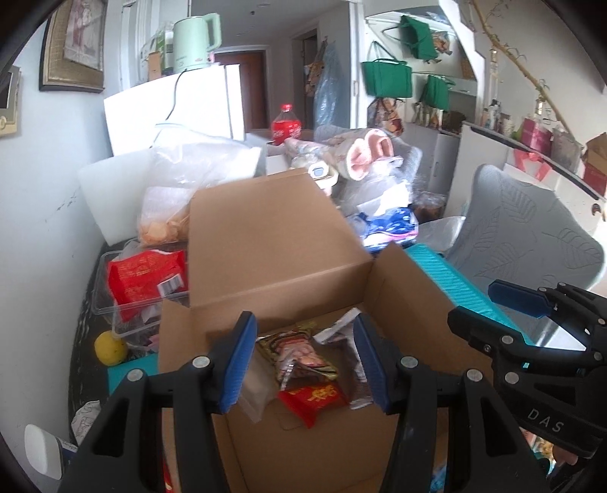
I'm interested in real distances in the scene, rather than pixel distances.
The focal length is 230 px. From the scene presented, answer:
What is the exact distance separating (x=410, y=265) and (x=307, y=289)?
0.409ft

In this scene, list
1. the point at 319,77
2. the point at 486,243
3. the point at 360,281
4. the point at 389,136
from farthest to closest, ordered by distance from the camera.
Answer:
the point at 319,77 > the point at 389,136 > the point at 486,243 > the point at 360,281

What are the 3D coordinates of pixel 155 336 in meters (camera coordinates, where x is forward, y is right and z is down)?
(0.272, -0.211, 0.116)

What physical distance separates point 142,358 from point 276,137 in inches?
26.62

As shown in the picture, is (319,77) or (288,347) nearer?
(288,347)

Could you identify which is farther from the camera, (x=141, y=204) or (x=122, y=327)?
(x=141, y=204)

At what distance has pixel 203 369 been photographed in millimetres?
70

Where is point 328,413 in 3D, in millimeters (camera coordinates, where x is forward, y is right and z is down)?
(218, 29, 177)

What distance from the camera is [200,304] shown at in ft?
0.77

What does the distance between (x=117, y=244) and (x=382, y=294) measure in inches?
21.60

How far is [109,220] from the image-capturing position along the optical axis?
0.34 m

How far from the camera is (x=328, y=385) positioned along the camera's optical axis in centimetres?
21.6

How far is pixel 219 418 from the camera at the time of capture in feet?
0.64

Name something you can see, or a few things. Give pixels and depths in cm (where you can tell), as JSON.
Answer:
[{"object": "clear plastic tub", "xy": [104, 303]}, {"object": "open cardboard box", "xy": [265, 242], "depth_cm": 30.2}, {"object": "yellow lemon", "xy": [110, 348]}, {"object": "crumpled paper scrap", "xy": [85, 415]}, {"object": "dark tabletop", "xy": [85, 330]}]

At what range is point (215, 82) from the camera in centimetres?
60.8

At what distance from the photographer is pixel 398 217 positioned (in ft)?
1.51

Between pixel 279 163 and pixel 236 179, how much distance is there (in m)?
0.14

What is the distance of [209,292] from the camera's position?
245 millimetres
